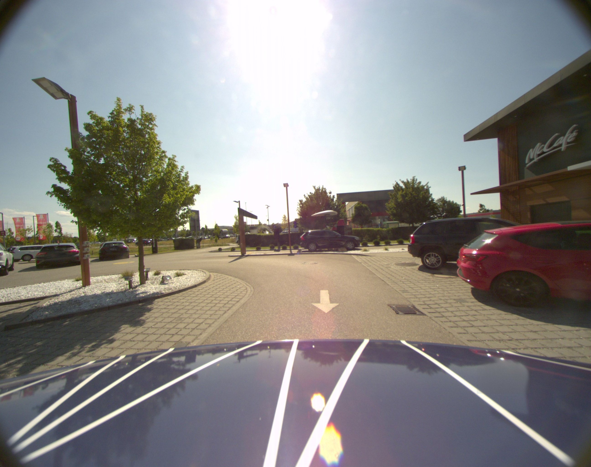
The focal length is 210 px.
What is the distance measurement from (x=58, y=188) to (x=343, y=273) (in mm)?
8653

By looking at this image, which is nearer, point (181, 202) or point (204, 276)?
point (181, 202)

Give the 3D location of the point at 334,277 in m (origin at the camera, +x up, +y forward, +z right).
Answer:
(-1.47, 7.33, 1.34)

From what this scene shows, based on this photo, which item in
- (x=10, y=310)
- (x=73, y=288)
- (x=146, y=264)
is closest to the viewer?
(x=10, y=310)

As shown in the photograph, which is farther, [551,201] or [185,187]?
[551,201]

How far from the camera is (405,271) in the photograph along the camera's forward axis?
7761mm

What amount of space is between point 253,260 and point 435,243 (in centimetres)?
940

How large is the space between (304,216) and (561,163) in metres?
18.2

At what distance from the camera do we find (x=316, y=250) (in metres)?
15.8

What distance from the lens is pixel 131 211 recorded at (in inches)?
208

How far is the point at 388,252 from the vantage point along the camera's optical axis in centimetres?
1268

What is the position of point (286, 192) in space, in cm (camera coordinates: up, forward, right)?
(394, 1906, -93)

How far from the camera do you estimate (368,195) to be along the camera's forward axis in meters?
58.7

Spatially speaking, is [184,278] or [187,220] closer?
[187,220]

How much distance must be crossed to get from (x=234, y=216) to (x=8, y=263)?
4606 cm

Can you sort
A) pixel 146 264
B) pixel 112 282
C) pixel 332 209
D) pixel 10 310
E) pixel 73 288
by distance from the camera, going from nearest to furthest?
pixel 10 310 → pixel 73 288 → pixel 112 282 → pixel 146 264 → pixel 332 209

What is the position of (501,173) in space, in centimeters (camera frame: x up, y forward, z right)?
(509, 1692, 1667)

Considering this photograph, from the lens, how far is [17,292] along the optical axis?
677 cm

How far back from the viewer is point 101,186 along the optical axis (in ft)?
16.8

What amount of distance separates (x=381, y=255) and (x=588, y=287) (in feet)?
27.5

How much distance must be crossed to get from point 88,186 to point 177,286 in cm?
333

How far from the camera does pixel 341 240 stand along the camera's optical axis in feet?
51.3

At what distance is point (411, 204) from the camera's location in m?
20.9
